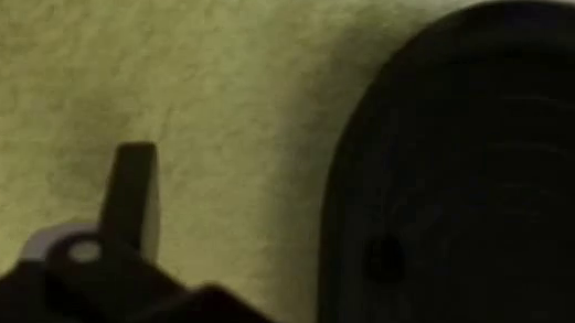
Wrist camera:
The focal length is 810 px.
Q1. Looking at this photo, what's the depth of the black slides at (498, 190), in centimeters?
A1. 17.6 centimeters

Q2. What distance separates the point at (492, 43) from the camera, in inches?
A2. 6.6 inches

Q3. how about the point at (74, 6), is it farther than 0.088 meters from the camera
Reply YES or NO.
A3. YES

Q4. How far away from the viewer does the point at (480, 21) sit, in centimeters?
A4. 16.9 centimeters

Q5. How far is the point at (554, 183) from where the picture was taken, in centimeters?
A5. 17.4 centimeters

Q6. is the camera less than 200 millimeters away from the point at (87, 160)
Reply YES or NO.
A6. YES

